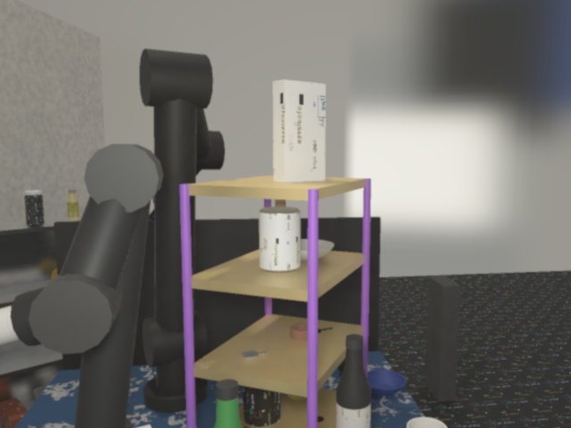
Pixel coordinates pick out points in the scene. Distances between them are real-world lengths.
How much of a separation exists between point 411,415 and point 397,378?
135 millimetres

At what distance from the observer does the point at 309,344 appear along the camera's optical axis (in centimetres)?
80.0

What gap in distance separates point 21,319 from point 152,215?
0.741 metres

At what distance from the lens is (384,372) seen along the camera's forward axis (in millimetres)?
1209

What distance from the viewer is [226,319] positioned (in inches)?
55.41

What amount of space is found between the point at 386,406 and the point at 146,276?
2.262ft

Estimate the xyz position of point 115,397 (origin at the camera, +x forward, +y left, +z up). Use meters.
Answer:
(0.760, 0.242, -0.263)

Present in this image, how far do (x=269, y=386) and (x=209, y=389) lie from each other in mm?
400

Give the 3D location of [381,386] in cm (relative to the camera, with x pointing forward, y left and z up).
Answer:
(117.8, -22.3, -40.0)

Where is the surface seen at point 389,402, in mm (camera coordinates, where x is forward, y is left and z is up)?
(1112, -228, -413)

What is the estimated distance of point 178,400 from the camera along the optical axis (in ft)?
3.595

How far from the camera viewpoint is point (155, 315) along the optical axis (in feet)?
3.655

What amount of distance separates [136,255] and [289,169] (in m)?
0.309

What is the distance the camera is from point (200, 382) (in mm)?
1159

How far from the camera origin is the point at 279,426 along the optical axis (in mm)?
999

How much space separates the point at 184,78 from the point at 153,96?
0.067 m

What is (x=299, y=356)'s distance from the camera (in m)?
0.941

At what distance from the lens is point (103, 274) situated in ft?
2.242
